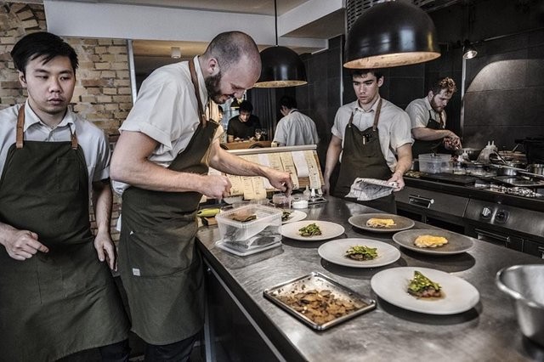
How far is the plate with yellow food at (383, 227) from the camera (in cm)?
185.2
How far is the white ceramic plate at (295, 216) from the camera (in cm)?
208.6
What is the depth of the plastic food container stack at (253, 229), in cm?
166.3
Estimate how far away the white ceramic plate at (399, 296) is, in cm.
112.0
